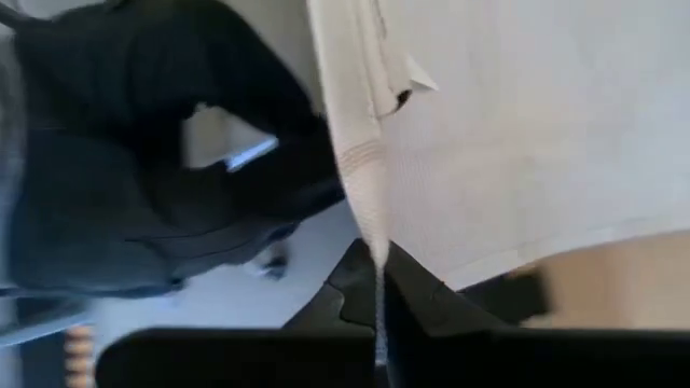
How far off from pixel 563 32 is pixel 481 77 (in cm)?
5.1

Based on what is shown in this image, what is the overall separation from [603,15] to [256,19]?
24.3 cm

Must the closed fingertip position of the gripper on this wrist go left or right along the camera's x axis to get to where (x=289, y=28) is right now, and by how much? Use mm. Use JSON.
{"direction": "left", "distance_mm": 53}

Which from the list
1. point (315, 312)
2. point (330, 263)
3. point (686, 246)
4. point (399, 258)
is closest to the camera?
point (315, 312)

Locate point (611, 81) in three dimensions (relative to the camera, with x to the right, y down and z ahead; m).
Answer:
(0.151, -0.063, 0.195)

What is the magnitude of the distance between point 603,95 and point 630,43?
31mm

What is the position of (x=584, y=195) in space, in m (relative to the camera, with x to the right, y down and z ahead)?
(0.137, 0.001, 0.197)

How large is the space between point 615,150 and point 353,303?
20.4 centimetres

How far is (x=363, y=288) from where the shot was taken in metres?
0.070

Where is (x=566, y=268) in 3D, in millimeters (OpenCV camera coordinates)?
(130, 44, 201)

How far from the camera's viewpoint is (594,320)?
195 millimetres

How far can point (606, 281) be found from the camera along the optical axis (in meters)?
0.195

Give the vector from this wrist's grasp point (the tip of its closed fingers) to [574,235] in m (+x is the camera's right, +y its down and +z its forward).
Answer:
(0.122, 0.005, 0.089)

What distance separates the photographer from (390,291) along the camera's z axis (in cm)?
8.0

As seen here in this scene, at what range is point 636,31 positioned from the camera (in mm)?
191

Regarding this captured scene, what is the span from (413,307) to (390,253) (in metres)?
0.023

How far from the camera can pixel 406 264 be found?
82 millimetres

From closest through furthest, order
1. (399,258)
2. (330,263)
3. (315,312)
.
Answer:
(315,312), (399,258), (330,263)

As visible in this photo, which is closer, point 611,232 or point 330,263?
point 611,232

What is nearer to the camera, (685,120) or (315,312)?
(315,312)

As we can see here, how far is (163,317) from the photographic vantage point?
1.035ft

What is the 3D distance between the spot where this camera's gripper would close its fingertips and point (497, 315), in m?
0.142

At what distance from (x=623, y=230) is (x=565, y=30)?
118 mm

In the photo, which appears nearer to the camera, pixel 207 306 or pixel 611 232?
pixel 611 232

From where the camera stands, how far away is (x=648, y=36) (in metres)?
0.190

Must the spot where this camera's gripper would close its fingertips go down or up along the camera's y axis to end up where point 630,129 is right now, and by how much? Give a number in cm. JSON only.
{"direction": "up", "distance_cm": 5.4}

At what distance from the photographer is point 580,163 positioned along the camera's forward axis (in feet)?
0.648
